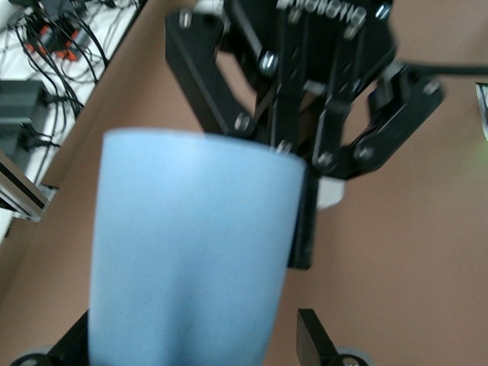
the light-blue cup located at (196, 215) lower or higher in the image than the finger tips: Higher.
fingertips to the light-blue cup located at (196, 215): 0.100 m.
